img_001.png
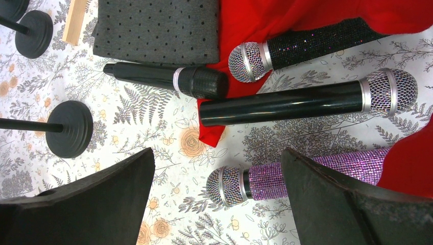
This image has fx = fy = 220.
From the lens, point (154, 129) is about 14.2 inches away.
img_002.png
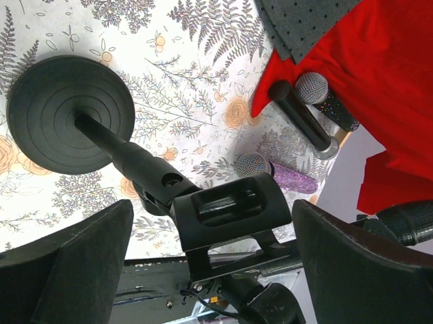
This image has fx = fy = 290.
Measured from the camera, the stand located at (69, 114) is 10.3 inches away.
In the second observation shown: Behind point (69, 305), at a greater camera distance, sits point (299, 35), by 12.6 inches.
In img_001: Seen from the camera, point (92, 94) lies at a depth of 16.6 inches.
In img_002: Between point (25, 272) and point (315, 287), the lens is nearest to point (25, 272).
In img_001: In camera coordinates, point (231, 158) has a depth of 12.2 inches.
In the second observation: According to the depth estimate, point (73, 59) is 10.0 inches from the camera.
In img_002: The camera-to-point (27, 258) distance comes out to 2.8 inches.
